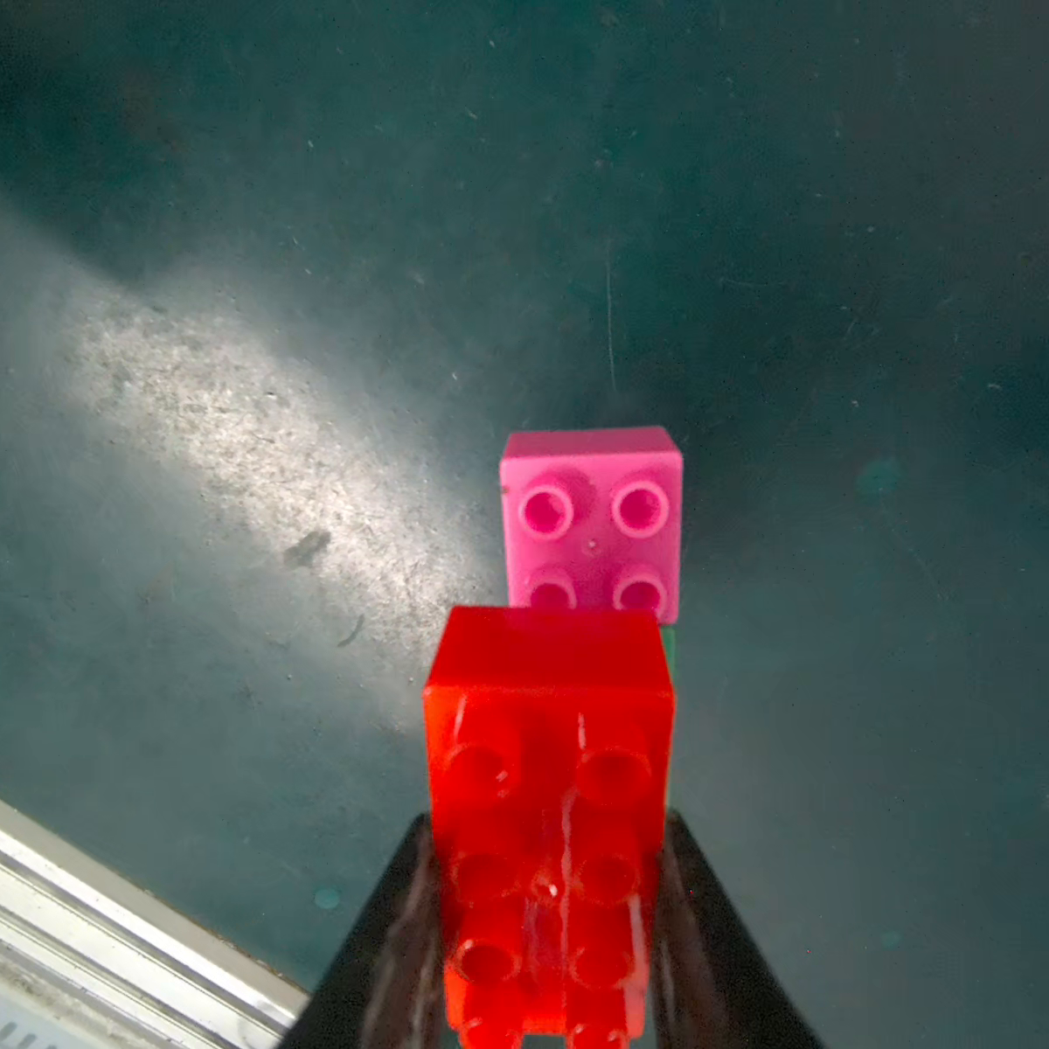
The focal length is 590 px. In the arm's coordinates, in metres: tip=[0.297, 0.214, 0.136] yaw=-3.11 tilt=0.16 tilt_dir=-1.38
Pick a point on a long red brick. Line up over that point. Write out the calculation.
Long red brick: pixel (546, 691)
Where the gripper would land: (527, 853)
Error right in the image ~ 0.003 m
Error up in the image ~ 0.034 m
Image right, in the arm's axes = (cos(yaw), sin(yaw)) = (cos(-3.11), sin(-3.11)) = (-1.000, -0.032)
Image up, in the arm's axes = (-sin(yaw), cos(yaw)) = (0.032, -1.000)
Move = error right * image right + error up * image up = 0.003 * (-1.000, -0.032) + 0.034 * (0.032, -1.000) = (-0.002, -0.034) m
New position = tip + move = (0.297, 0.214) + (-0.002, -0.034) = (0.295, 0.180) m
Distance to move = sqrt((-0.002)**2 + (-0.034)**2) = 0.034 m
Lined up before moving (within 0.02 m)? 0.034 >= 0.02, so no
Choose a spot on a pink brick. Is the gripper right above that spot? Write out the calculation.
Pink brick: pixel (590, 518)
Where the gripper would land: (527, 853)
Error right in the image ~ 0.010 m
Error up in the image ~ 0.044 m
Image right, in the arm's axes = (cos(yaw), sin(yaw)) = (cos(-3.11), sin(-3.11)) = (-1.000, -0.032)
Image up, in the arm's axes = (-sin(yaw), cos(yaw)) = (0.032, -1.000)
Move = error right * image right + error up * image up = 0.010 * (-1.000, -0.032) + 0.044 * (0.032, -1.000) = (-0.009, -0.044) m
New position = tip + move = (0.297, 0.214) + (-0.009, -0.044) = (0.288, 0.170) m
Distance to move = sqrt((-0.009)**2 + (-0.044)**2) = 0.045 m
Lined up (within 0.02 m)? 0.045 >= 0.02, so no
